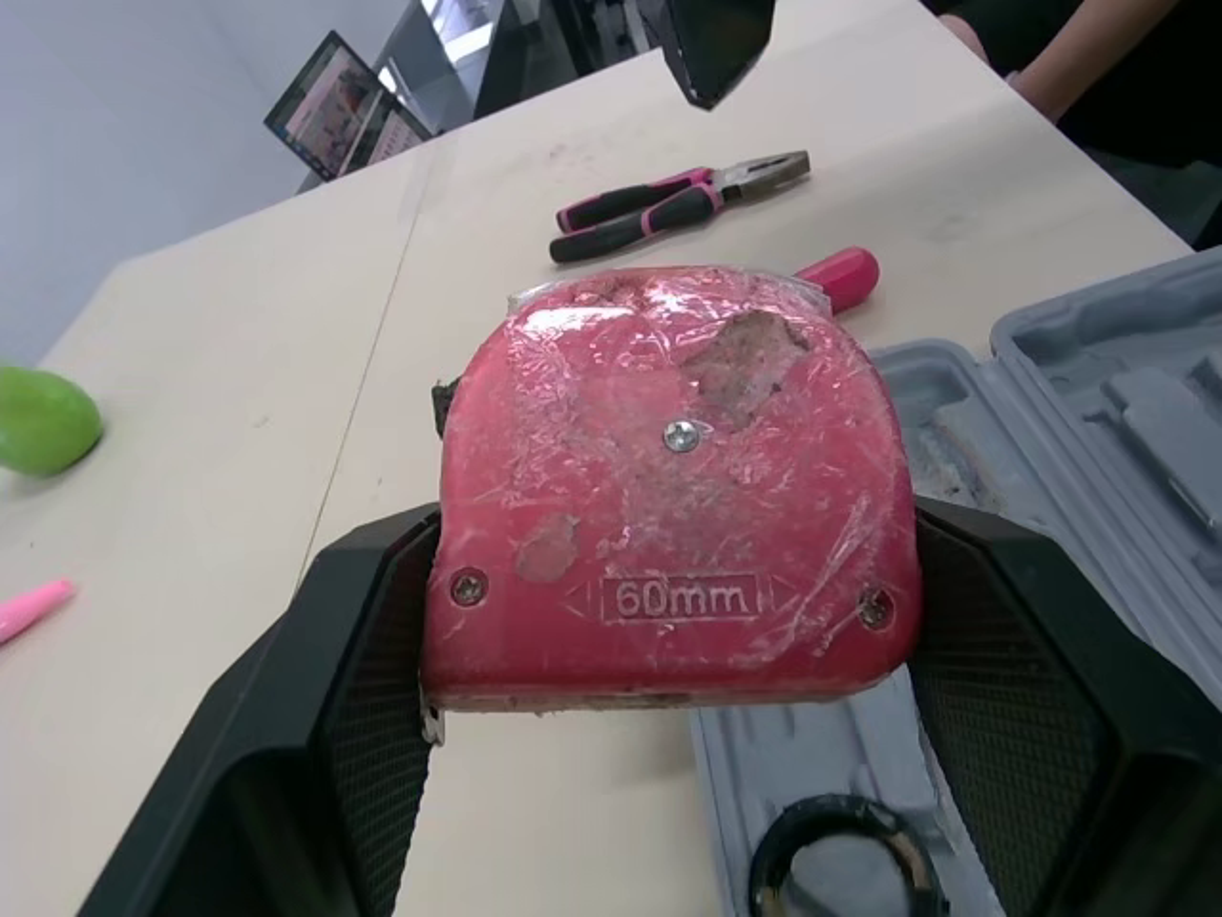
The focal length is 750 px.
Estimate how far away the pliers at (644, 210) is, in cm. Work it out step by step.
True size ≈ 15.1 cm
Opposite edges: (552, 241), (808, 157)
Size in the image = √((808 - 552)² + (241 - 157)²) = 269 px
Depth = focal length · true size / size in the image = 750 · 15.1 / 269 = 42.1 cm
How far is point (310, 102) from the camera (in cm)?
89.5
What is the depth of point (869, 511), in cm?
8.5
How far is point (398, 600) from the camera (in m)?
0.080
